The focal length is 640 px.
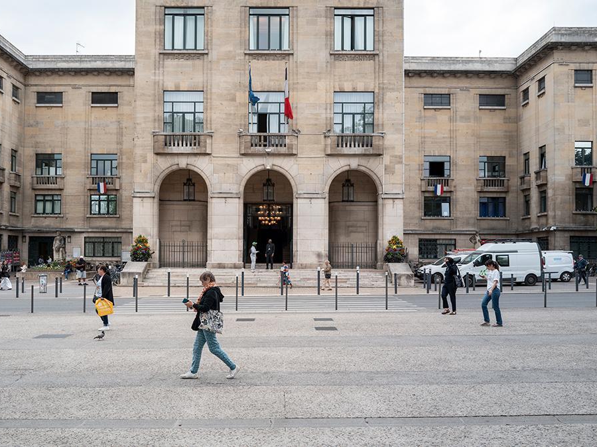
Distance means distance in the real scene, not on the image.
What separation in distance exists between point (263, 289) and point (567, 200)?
2549 centimetres

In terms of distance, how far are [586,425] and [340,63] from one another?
114 ft

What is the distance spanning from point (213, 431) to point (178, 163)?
3328 centimetres

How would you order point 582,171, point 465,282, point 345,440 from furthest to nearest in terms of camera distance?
1. point 582,171
2. point 465,282
3. point 345,440

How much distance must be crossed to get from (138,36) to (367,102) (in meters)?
14.9

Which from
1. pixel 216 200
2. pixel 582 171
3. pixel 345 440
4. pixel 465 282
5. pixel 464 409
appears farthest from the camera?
pixel 582 171

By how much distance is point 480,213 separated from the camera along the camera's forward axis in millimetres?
53573

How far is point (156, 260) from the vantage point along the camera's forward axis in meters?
39.4

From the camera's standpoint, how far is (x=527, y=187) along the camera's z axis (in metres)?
51.0

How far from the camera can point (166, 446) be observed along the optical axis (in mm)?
6947

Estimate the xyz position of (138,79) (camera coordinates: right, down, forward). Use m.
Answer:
(-9.92, -8.99, 39.59)

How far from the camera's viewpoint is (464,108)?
53263mm

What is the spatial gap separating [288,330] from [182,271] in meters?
22.5

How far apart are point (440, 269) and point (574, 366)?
25.5 m

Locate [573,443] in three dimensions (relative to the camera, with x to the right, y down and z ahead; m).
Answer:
(3.01, 2.41, 7.17)

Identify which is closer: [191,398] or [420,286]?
[191,398]

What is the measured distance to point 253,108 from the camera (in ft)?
131

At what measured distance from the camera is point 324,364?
11545 mm

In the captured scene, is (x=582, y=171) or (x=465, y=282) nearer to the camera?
(x=465, y=282)

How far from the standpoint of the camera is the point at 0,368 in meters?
11.2

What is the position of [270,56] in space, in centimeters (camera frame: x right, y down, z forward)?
(-172, -1041, 3999)

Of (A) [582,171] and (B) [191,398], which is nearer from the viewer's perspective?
(B) [191,398]

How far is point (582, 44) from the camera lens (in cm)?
4605
